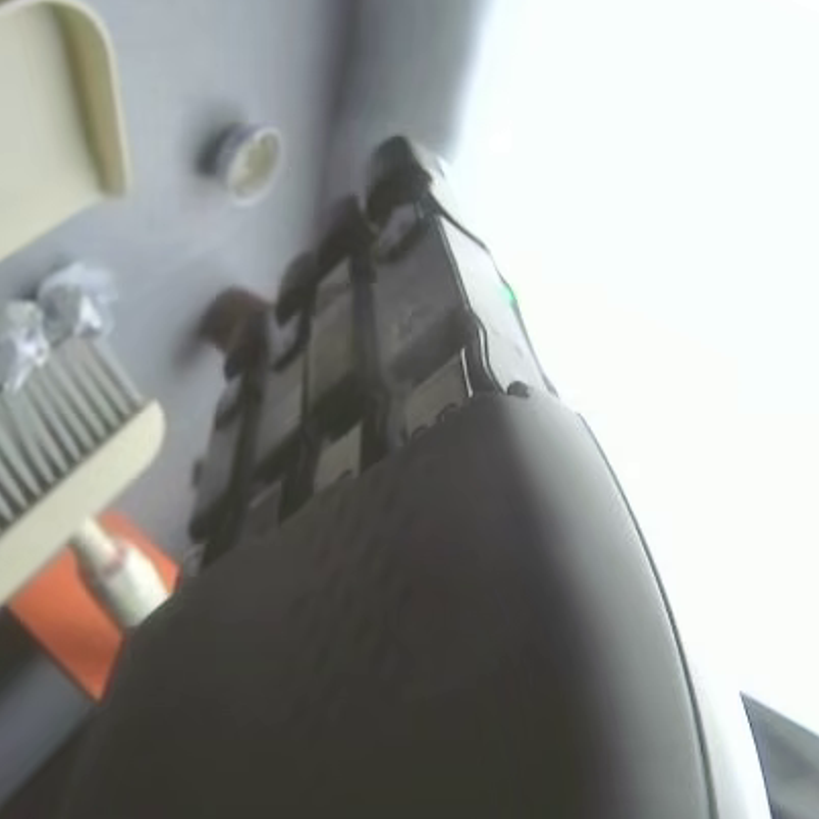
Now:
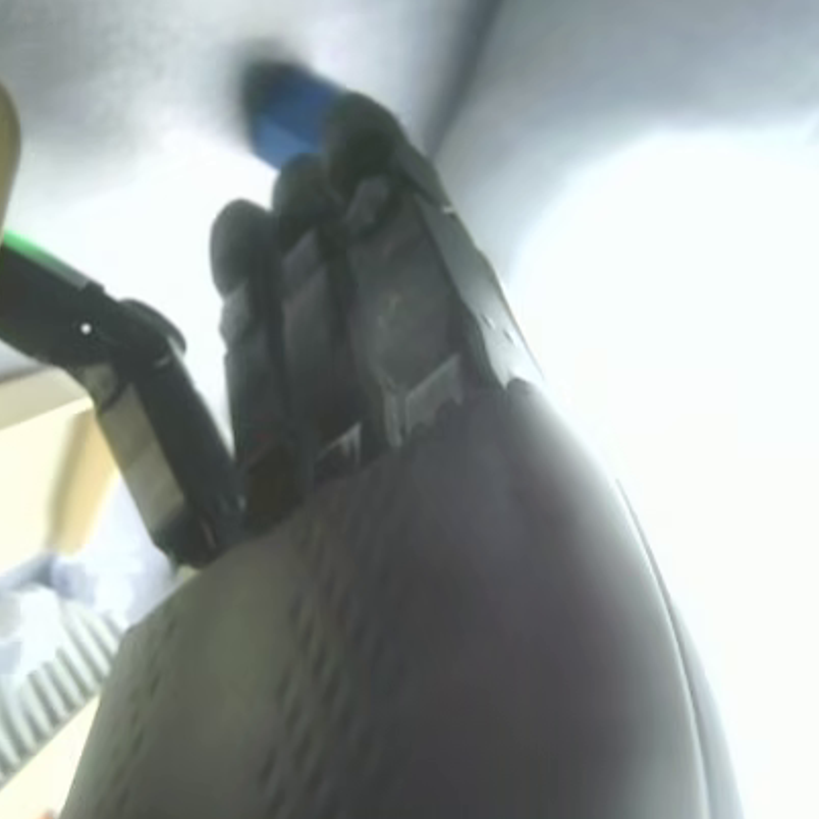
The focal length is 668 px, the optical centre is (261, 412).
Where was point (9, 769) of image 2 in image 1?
[32, 499]
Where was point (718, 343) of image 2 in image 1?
[670, 19]
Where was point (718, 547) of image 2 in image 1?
[698, 261]
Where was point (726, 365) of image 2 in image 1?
[681, 43]
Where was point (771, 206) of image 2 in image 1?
out of view
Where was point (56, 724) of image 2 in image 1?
[71, 464]
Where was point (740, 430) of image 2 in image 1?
[704, 117]
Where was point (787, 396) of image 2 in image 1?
[742, 61]
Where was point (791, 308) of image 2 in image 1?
out of view
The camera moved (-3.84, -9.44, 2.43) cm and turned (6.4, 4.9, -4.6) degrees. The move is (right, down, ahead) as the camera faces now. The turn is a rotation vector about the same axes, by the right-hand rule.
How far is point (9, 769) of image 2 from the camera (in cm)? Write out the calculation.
In image 1: (32, 499)
Lens distortion: small
Corrected for the turn = (32, 499) rotated by (-6.4, -4.9, 4.6) degrees = (-49, 558)
Parallax in y = 558 - 769 = -211 px
Pixels from centre = 558 - 412 = 146 px
Depth = (focal length × move down - pixels from centre × move ahead) / parallax = (668 × (-9.44) - 146 × 2.43) / (-211) = (-6305.92 - 354.78) / (-211) = -6660.7 / (-211) = 31.6 cm
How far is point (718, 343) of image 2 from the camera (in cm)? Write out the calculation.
In image 1: (670, 19)
Lens distortion: small
Corrected for the turn = (670, 19) rotated by (-6.4, -4.9, 4.6) degrees = (601, 157)
Parallax in y = 157 - 343 = -186 px
Pixels from centre = 157 - 412 = -255 px
Depth = (focal length × move down - pixels from centre × move ahead) / parallax = (668 × (-9.44) - (-255) × 2.43) / (-186) = (-6305.92 - (-619.65)) / (-186) = -5686.27 / (-186) = 30.6 cm
